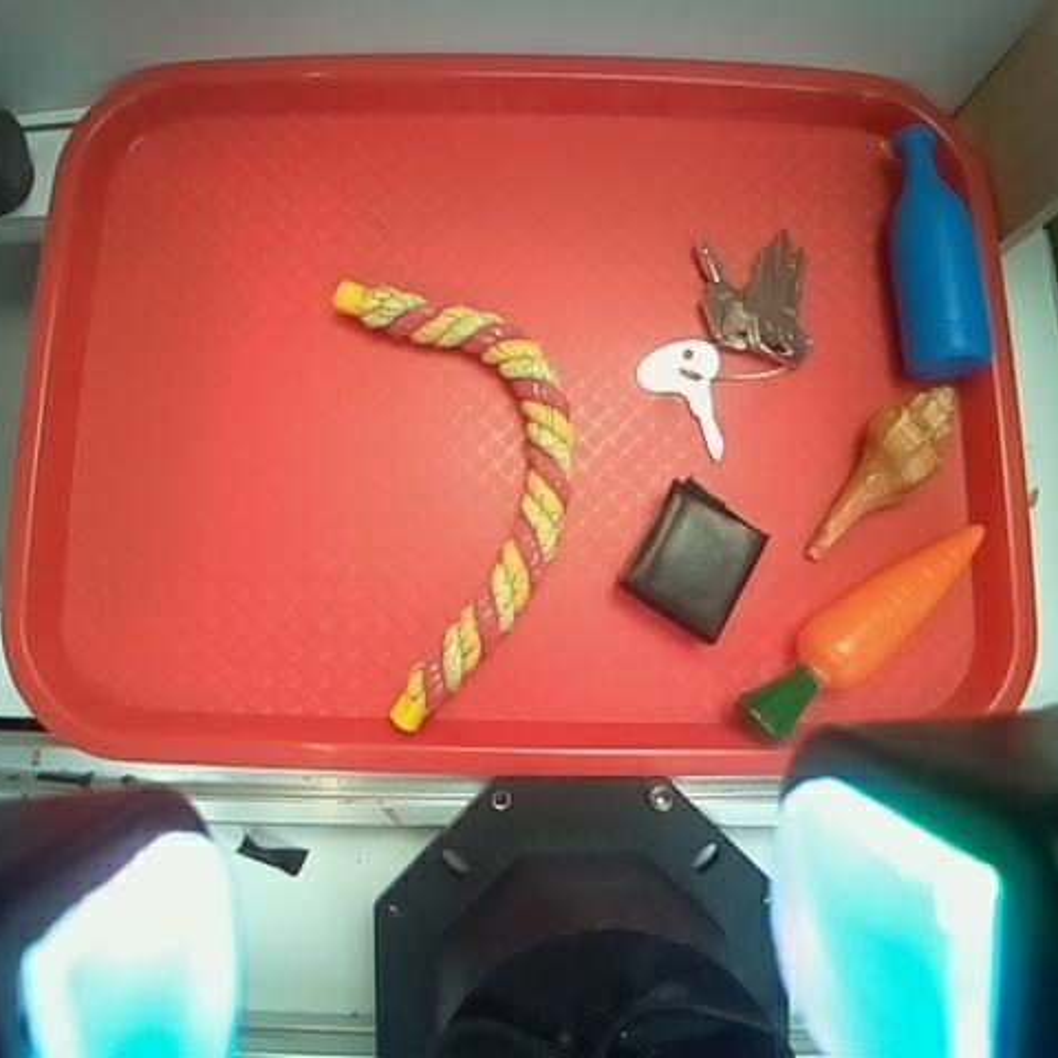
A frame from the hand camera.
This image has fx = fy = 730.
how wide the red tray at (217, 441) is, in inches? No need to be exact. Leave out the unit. 16
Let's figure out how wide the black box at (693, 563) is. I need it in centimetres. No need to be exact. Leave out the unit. 4
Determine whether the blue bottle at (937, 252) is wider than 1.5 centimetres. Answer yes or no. yes
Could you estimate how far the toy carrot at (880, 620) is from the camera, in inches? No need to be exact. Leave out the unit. 11
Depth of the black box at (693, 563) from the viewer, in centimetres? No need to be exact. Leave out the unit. 27
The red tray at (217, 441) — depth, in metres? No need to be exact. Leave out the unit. 0.30
